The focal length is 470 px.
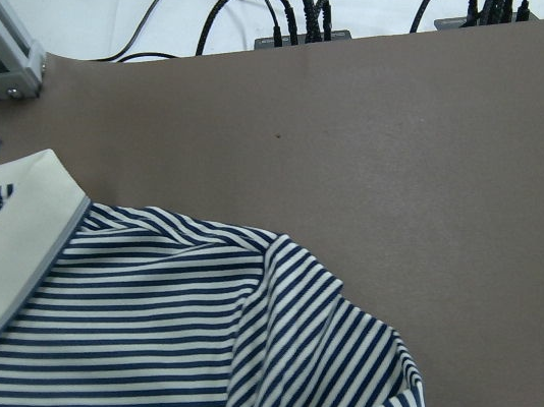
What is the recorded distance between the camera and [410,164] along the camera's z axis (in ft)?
0.905

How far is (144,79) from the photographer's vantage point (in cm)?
33.0

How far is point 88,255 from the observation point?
0.257 metres

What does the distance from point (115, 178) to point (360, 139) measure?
15.1cm

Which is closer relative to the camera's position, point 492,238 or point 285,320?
point 285,320

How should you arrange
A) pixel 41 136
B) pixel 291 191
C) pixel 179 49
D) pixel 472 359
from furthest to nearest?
pixel 179 49, pixel 41 136, pixel 291 191, pixel 472 359

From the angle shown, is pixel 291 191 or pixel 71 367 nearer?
pixel 71 367

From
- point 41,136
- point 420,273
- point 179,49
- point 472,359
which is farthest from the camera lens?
point 179,49

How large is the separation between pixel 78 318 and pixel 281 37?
310 millimetres

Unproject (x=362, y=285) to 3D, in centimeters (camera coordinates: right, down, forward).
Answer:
(4.7, 4.2, 24.2)

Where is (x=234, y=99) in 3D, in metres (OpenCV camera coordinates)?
(-0.025, -0.069, 0.313)

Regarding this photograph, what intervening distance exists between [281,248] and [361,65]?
0.150 metres

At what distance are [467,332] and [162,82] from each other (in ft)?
0.804

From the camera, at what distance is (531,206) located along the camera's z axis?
256 mm

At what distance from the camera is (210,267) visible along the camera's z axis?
0.813ft

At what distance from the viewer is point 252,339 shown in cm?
22.5

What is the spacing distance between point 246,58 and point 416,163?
0.140 metres

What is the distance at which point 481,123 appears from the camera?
0.938ft

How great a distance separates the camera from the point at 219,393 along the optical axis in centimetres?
22.1

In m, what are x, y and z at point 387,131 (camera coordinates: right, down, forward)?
(0.071, -0.044, 0.289)

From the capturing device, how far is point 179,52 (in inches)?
19.42
